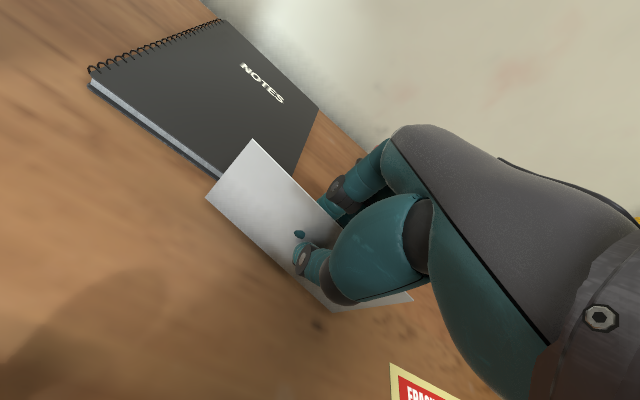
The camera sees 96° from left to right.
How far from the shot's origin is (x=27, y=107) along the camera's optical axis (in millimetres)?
157

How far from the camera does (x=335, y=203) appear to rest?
0.504 feet

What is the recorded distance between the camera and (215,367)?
0.503 ft

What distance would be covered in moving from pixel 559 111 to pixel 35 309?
21.36 inches

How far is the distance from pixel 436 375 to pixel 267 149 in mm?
267

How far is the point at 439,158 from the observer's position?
0.089m

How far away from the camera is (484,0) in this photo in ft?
1.061

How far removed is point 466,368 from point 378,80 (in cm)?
36.5

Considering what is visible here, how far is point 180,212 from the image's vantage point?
0.186m

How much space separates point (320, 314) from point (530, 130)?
0.402 metres

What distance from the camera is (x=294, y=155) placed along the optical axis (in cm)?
28.8

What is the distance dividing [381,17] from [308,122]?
15.2 centimetres

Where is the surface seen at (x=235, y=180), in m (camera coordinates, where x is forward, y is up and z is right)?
(0.170, 0.011, -0.049)

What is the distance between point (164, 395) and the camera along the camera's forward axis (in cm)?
13.3

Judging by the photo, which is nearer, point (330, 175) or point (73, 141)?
point (73, 141)

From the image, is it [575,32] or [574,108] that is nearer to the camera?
[575,32]

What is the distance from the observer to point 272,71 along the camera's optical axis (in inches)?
13.78

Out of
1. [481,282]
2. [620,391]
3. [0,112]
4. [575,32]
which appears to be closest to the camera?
[620,391]

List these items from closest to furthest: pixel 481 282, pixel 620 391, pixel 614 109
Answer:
pixel 620 391, pixel 481 282, pixel 614 109

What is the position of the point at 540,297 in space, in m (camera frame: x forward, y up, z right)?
(0.049, -0.016, 0.037)

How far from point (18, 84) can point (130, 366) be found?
16.2 centimetres

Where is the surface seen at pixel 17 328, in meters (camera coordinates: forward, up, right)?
(0.113, -0.050, -0.118)

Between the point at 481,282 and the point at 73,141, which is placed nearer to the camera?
the point at 481,282
